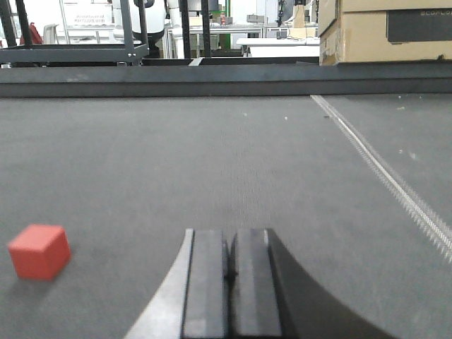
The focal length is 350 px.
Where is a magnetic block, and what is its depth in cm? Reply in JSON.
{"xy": [39, 251], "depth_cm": 30.9}
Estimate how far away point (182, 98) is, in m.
0.945
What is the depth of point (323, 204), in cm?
43.4
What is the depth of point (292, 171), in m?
0.522
